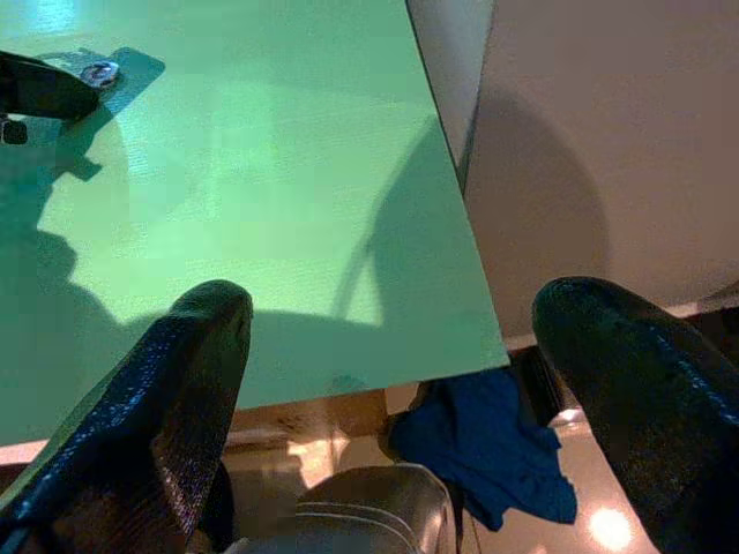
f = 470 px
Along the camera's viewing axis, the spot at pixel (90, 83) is 30 cm out.
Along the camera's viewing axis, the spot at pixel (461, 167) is 34 cm out.
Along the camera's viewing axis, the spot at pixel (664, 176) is 39 cm out.
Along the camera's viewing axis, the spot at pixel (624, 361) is 7 cm out.
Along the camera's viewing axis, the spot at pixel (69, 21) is 33 cm out.
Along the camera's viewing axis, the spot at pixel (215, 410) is 8 cm out.
